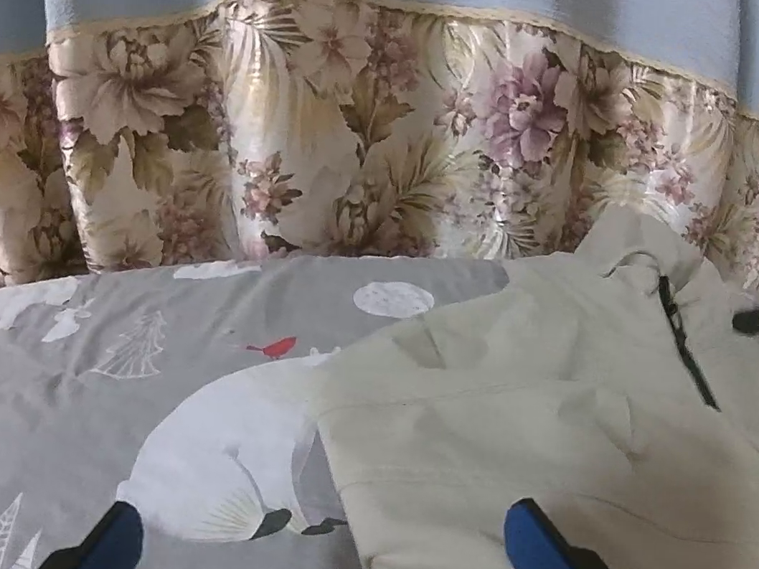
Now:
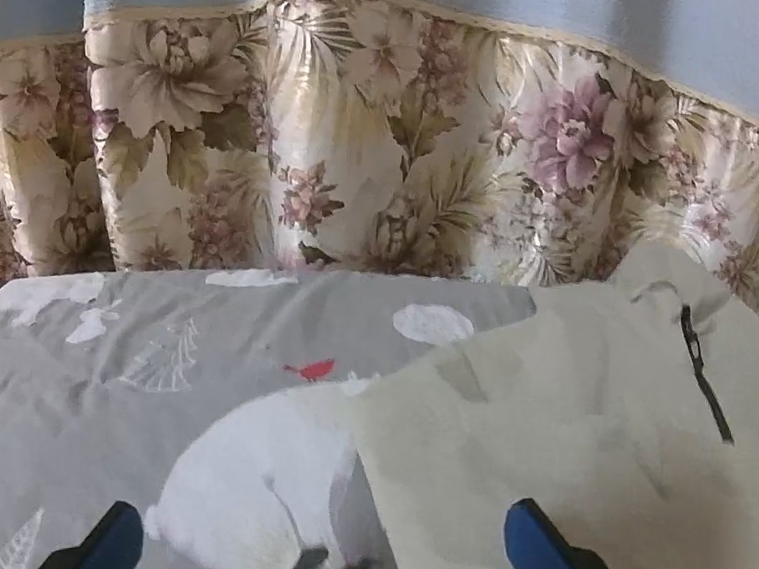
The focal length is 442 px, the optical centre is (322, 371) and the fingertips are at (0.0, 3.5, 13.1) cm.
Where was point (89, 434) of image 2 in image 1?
[64, 424]
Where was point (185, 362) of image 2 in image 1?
[153, 350]
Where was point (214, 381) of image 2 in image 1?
[181, 366]
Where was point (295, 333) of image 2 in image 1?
[258, 316]
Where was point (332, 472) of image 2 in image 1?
[294, 440]
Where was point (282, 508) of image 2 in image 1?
[246, 476]
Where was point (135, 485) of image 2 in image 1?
[108, 468]
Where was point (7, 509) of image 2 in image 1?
out of view
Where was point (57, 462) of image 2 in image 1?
[35, 453]
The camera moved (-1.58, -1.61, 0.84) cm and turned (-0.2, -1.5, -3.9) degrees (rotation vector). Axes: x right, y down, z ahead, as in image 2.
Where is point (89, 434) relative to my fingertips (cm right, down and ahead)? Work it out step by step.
Same point in image 1: (64, 424)
Lens distortion: too large to triangulate
Depth: about 22.7 cm
Right of the camera: about -13.4 cm
Down from the camera: about 3.6 cm
From the fingertips = (right, down, depth) - fingertips = (-13.4, 3.6, 22.7) - (0.0, 3.5, 13.1) = (-13.4, 0.1, 9.6) cm
Between the fingers? no
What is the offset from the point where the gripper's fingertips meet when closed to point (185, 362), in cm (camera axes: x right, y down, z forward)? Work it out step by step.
Same point in image 1: (153, 350)
Lens distortion: small
With the camera's turn undone = (153, 350) rotated by (0.2, 1.5, 3.9) degrees = (168, 338)
Disparity in y = 338 - 362 = -24 px
Pixels from centre = 338 - 371 = -33 px
Depth = (focal length * move down - pixels from centre * move ahead) / disparity = (442 * (-1.61) - (-33) * 0.84) / (-24) = (-711.62 - (-27.72)) / (-24) = -683.9 / (-24) = 28.5 cm
Right of the camera: about -9.1 cm
Down from the camera: about -0.6 cm
From the fingertips = (right, down, depth) - fingertips = (-9.1, -0.6, 28.5) - (0.0, 3.5, 13.1) = (-9.1, -4.1, 15.4) cm
Between the fingers? no
